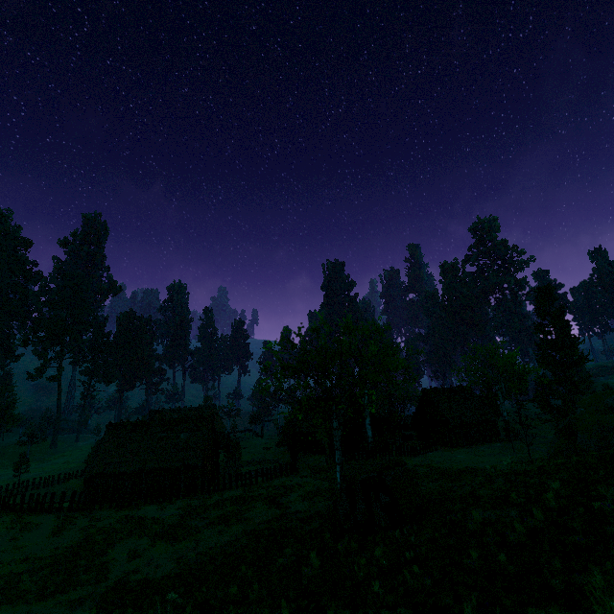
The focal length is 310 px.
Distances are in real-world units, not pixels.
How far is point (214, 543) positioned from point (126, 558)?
4561 mm

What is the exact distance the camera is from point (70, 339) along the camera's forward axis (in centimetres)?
6247

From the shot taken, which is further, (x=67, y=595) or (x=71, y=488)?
(x=71, y=488)

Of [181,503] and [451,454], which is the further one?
[451,454]

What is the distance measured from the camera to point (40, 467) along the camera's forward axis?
47812 mm

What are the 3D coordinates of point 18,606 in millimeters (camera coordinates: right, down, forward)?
(-12098, 12581, 12883)

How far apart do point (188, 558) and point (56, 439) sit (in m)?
64.0

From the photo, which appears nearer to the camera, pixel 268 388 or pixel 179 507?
pixel 268 388

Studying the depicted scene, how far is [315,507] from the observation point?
62.7ft

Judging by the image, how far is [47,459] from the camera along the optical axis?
177 ft

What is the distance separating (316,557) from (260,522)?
30.2 ft

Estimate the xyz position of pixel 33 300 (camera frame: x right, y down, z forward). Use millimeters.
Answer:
(-66747, -1520, 74812)

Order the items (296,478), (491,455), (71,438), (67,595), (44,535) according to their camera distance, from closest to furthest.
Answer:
(67,595)
(44,535)
(296,478)
(491,455)
(71,438)

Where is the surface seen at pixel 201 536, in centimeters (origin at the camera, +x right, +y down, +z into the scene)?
(-592, 1296, 1731)

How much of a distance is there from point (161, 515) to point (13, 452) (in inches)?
2143

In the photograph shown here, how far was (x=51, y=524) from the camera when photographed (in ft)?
65.8

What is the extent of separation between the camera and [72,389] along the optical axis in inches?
3049

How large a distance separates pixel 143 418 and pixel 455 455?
194 ft

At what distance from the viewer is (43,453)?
56.2m

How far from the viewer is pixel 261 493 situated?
2400 cm

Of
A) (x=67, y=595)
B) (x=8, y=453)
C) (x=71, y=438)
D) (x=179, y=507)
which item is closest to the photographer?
(x=67, y=595)

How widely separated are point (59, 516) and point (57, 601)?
10.6 m

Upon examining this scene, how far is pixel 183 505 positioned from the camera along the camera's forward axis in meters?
23.2
